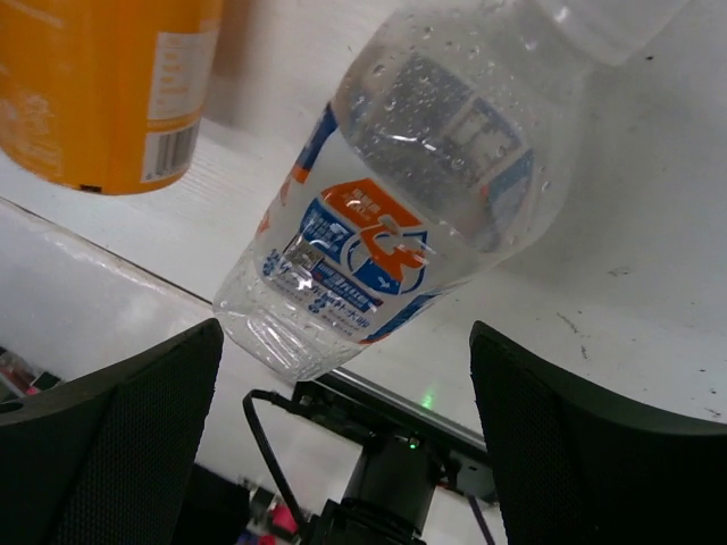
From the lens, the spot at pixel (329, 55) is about 15.3 centimeters away.
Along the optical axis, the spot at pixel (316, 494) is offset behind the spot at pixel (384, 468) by 33.9 centimeters.
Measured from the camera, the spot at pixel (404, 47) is 10.4 centimeters away.
